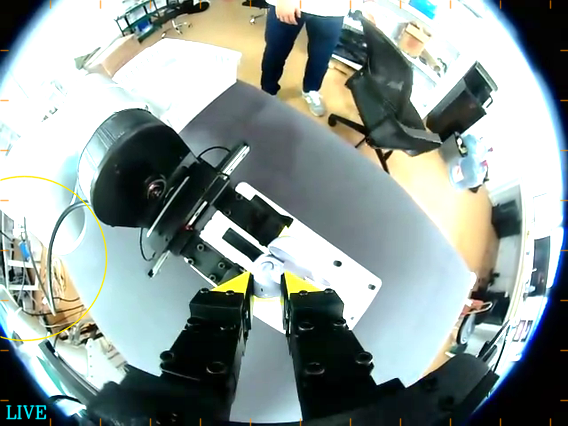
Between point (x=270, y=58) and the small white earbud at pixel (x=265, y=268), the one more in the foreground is the small white earbud at pixel (x=265, y=268).
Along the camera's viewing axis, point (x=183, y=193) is 12 cm out.
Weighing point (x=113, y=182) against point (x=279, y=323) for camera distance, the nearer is point (x=113, y=182).
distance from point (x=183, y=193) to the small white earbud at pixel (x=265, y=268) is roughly 8 cm
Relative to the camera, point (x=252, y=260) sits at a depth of 25 cm.
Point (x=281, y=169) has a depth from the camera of 31 cm.
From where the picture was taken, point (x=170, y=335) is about 24 cm away.
